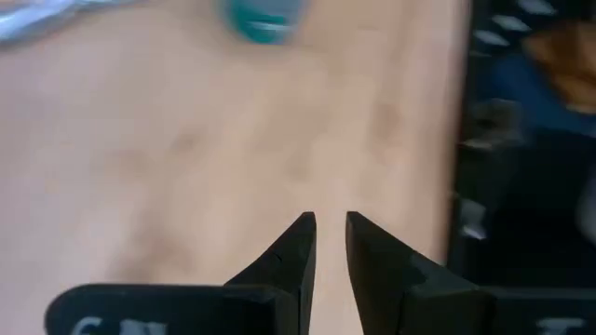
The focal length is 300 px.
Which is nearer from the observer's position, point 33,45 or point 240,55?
point 33,45

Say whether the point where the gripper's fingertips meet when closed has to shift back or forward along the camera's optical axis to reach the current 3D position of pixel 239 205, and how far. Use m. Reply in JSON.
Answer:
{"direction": "forward", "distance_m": 0.102}

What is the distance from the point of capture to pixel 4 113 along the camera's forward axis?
17.4 centimetres

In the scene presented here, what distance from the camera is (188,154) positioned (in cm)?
20.9

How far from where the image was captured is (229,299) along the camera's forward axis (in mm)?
35

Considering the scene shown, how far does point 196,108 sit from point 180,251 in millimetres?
103

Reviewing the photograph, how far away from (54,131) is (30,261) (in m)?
0.076

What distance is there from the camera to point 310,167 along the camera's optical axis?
244mm

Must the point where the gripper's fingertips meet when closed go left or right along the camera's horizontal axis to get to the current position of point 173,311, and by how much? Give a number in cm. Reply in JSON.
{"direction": "left", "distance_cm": 2.5}

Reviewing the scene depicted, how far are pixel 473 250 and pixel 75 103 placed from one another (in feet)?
1.111

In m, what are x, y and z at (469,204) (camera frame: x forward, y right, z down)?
(0.291, 0.164, 0.033)

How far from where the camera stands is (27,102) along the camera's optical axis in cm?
18.1

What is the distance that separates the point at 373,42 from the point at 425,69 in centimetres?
7.1

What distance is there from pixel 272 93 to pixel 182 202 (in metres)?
0.115

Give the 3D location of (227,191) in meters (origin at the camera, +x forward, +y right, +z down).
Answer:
(0.212, -0.051, 0.015)

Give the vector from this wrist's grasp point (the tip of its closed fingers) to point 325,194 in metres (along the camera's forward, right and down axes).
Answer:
(0.132, 0.010, 0.001)

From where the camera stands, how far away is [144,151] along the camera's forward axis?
0.651 ft

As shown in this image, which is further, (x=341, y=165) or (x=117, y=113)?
(x=341, y=165)

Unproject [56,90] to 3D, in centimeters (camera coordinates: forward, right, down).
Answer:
(18.9, -15.5, -5.1)

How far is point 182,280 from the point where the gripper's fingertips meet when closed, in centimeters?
12.1

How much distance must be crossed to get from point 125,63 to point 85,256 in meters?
0.132

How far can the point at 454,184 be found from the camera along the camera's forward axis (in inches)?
11.76

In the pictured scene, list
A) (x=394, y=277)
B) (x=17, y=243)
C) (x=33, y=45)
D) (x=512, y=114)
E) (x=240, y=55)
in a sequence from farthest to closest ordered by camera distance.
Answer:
(x=512, y=114)
(x=240, y=55)
(x=33, y=45)
(x=17, y=243)
(x=394, y=277)

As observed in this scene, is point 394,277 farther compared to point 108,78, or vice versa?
point 108,78

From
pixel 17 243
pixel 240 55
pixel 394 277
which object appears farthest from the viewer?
pixel 240 55

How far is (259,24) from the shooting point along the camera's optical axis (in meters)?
0.244

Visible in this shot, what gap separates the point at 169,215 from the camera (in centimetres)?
19.2
